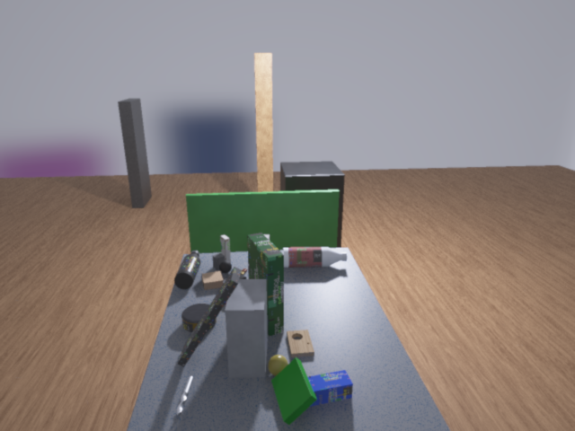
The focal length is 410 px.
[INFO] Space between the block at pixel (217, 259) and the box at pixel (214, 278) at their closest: 5.4 cm
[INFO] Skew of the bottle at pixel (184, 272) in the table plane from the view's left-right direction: 89°
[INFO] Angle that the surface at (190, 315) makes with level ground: 2°
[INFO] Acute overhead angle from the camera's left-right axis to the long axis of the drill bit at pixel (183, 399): 88°
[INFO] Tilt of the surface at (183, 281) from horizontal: 90°
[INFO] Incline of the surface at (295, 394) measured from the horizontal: 42°
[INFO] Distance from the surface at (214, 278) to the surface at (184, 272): 8.8 cm
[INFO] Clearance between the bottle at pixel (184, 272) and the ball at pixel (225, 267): 6.1 cm
